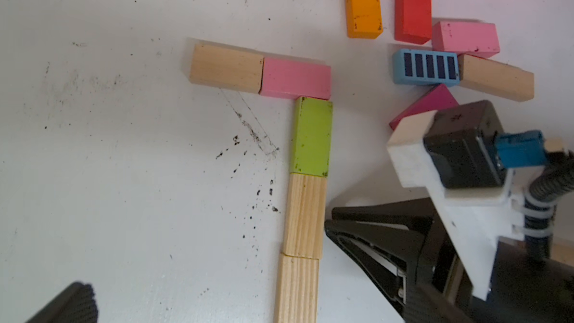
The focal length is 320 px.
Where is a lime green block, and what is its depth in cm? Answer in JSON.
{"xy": [313, 109], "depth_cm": 26.8}
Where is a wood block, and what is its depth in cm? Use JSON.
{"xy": [223, 67], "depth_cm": 26.6}
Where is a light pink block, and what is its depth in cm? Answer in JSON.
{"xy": [461, 37], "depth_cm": 30.3}
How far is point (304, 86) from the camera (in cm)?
27.1
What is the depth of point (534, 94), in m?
0.318
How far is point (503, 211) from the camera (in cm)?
15.1
